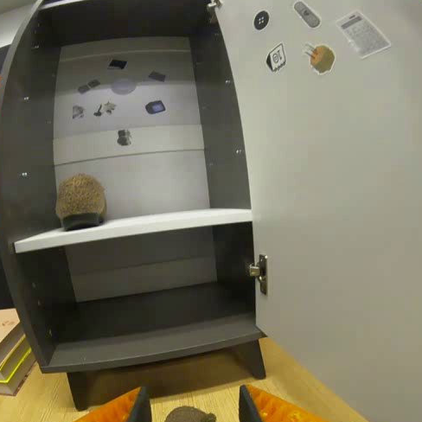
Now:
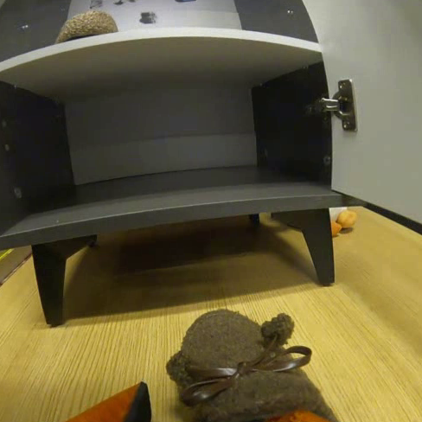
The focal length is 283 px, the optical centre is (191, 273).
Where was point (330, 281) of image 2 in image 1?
[263, 376]
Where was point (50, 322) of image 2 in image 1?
[78, 408]
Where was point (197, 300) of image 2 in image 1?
[174, 392]
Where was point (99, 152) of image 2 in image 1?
[94, 276]
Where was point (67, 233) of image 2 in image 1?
[93, 367]
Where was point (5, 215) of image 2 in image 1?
[46, 348]
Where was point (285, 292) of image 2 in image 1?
[232, 385]
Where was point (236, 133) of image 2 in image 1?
[200, 257]
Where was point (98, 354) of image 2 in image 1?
out of view
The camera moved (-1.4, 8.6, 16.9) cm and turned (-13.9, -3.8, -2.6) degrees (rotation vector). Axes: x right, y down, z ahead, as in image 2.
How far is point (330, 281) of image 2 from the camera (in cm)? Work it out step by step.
Same point in image 1: (263, 376)
Lens distortion: too large to triangulate
Depth by eye ≈ 28.9 cm
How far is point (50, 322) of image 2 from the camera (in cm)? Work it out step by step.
Same point in image 1: (78, 408)
Lens distortion: too large to triangulate
Depth by eye ≈ 26.7 cm
